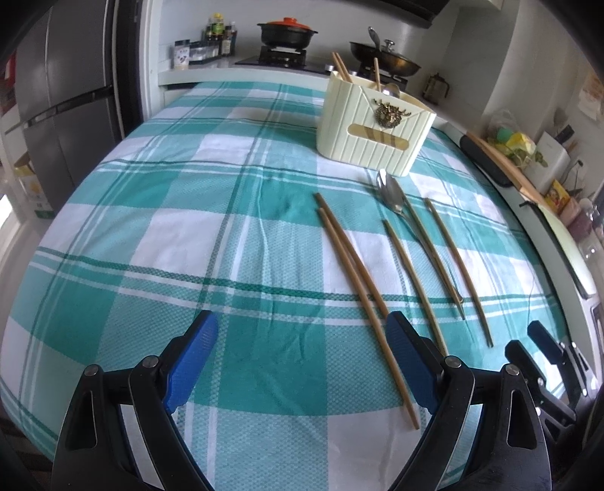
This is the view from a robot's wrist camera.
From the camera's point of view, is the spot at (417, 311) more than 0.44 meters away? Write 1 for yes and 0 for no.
0
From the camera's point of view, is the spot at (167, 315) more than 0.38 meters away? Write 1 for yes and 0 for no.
0
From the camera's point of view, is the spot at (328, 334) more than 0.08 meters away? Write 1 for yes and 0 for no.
1
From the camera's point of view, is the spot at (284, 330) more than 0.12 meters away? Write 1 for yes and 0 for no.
1
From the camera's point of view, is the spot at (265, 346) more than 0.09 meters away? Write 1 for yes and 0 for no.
1
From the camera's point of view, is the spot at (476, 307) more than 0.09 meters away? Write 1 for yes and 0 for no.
1
